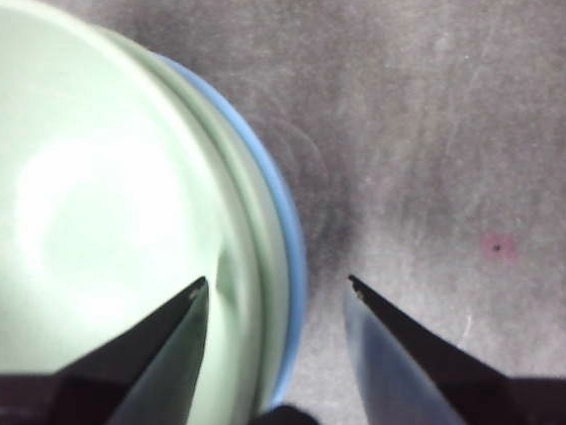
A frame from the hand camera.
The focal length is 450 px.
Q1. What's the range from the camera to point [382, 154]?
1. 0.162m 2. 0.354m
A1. 1

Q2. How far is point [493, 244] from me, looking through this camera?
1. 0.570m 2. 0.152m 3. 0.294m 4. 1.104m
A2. 2

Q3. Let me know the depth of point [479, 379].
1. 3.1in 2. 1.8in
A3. 1

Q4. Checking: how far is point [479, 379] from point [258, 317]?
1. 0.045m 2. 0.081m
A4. 1

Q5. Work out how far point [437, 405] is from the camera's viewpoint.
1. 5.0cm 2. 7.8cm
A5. 2

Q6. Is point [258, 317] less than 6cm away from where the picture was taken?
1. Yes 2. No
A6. 2

